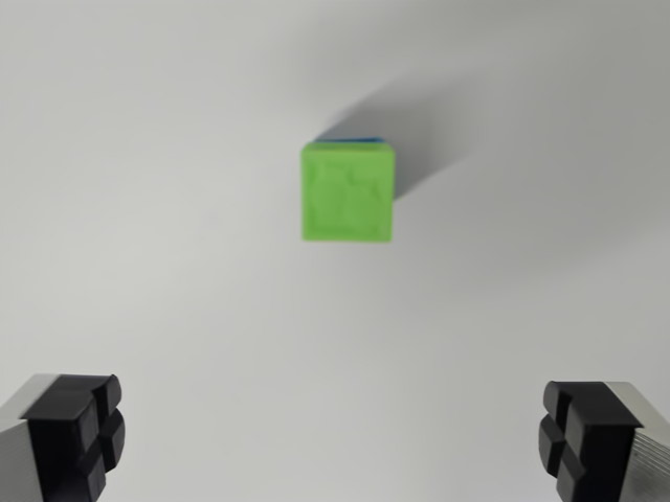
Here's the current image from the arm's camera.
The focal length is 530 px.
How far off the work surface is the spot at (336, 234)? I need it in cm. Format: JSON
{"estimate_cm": 10.5}
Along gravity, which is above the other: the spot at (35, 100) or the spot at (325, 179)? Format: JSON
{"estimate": "spot at (325, 179)"}
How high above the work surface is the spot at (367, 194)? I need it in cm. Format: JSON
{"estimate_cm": 10.5}
